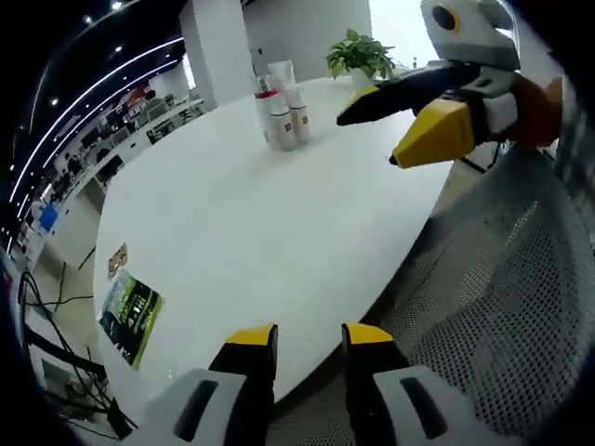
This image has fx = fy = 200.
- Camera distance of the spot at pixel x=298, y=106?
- 32.7 centimeters.
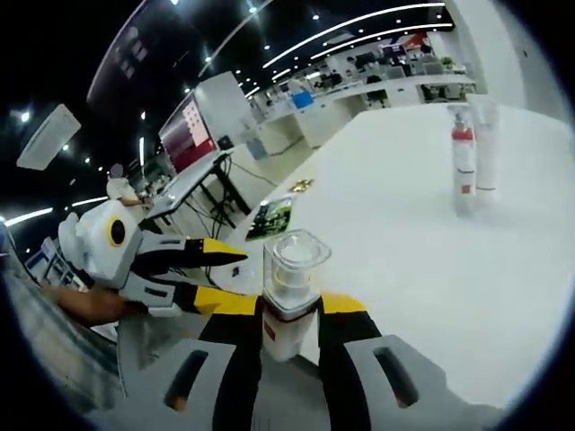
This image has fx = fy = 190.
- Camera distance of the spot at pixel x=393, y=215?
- 30.0 centimeters.
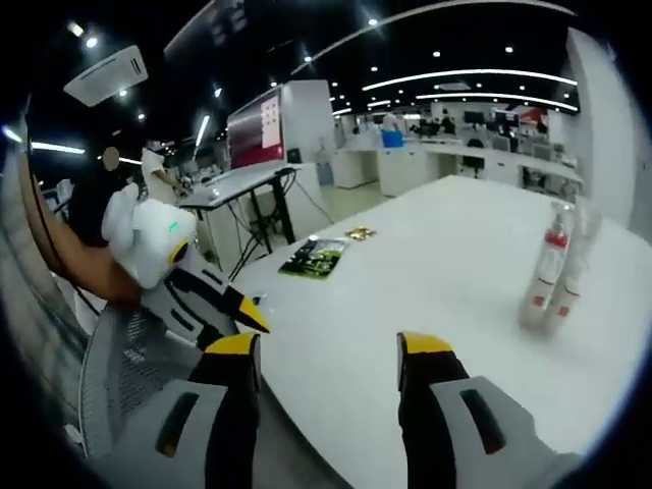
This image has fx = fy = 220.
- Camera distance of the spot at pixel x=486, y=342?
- 19.8 centimeters.
